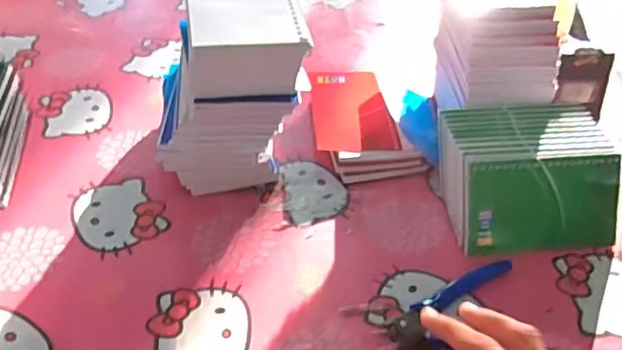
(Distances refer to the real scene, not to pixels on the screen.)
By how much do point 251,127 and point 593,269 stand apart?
0.996 ft

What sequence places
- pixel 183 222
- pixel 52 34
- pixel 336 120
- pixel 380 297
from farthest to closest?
pixel 52 34
pixel 336 120
pixel 183 222
pixel 380 297

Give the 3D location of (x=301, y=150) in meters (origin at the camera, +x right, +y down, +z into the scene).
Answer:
(-0.009, -0.024, 0.565)

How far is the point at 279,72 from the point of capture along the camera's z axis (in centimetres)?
42.7

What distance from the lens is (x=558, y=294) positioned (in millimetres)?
457

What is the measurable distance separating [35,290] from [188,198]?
14.2 centimetres

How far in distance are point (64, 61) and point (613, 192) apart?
0.583 meters

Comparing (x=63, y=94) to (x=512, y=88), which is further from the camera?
(x=63, y=94)

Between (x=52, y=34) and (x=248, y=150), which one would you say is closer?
(x=248, y=150)

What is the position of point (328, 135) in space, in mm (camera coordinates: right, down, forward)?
(17, -37, 548)

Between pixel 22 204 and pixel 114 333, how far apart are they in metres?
0.166

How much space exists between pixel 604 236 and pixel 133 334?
39.0 cm

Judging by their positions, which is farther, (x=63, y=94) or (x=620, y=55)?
(x=620, y=55)

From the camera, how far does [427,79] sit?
0.648m

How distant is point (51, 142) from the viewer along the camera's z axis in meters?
0.564

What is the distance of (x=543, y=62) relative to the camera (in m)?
0.513

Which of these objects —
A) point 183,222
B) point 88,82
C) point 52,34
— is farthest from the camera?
point 52,34

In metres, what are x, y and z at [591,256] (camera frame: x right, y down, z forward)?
(0.235, 0.069, 0.484)

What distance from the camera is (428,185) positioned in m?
0.538

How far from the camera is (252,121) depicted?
46.1 centimetres

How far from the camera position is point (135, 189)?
20.62 inches

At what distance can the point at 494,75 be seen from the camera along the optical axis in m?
0.538

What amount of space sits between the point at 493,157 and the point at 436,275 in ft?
0.350
